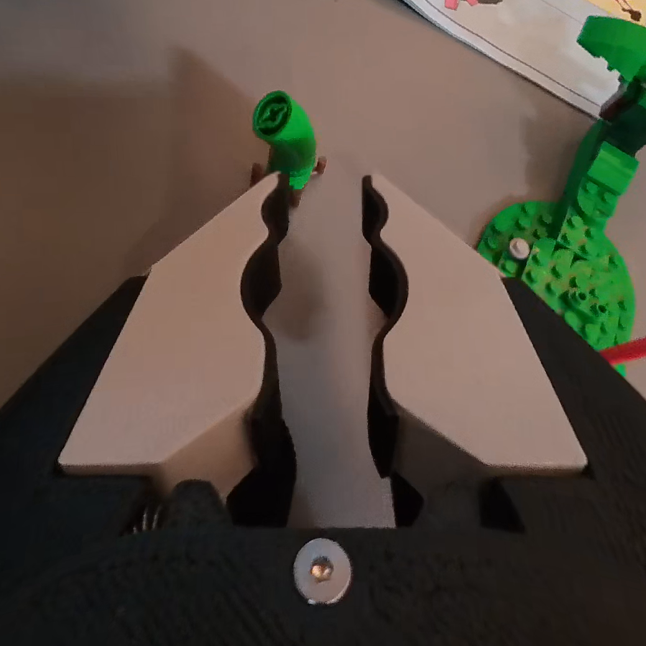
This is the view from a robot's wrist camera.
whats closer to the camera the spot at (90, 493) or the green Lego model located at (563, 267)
spot at (90, 493)
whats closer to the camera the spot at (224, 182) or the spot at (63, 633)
spot at (63, 633)
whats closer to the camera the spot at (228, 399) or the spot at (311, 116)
spot at (228, 399)
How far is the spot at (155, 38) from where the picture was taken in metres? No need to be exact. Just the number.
0.18
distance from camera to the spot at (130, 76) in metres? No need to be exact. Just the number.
0.17
